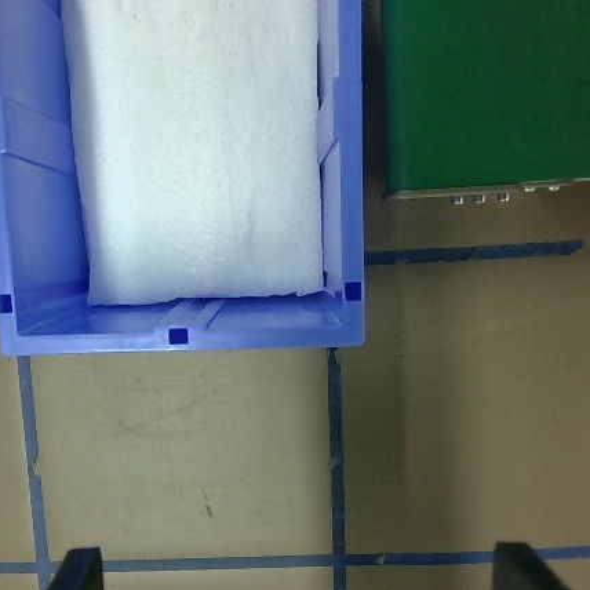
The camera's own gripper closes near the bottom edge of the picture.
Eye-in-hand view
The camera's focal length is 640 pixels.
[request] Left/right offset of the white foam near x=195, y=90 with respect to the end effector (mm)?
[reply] About 47 mm left.
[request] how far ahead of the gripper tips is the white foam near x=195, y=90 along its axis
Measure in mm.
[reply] It's 292 mm.
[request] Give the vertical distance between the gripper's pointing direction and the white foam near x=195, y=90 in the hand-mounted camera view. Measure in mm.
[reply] A correction of 189 mm up.
